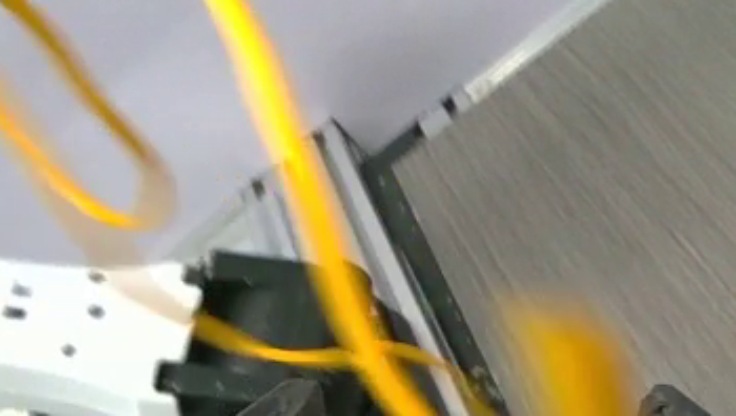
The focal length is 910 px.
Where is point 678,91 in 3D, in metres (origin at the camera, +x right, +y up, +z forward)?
(0.174, 0.065, 0.498)

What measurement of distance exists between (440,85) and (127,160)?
0.771 feet

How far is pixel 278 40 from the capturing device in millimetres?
654

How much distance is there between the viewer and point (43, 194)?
0.68 metres

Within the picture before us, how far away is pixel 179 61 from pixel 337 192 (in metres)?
0.14

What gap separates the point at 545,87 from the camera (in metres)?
0.57

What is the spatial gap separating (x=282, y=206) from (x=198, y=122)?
8.3cm

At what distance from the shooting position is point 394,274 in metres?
0.55

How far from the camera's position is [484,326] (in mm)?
484

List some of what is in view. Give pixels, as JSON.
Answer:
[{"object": "yellow strands", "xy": [329, 284]}]

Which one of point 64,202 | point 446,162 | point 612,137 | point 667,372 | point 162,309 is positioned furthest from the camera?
point 64,202

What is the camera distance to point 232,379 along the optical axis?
1.132 ft

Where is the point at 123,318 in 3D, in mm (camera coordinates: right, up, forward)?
(-94, -44, 369)

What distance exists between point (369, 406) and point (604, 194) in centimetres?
18.5

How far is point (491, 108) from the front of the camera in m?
0.59

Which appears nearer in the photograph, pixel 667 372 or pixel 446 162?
pixel 667 372

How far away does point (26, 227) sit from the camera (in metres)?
0.69
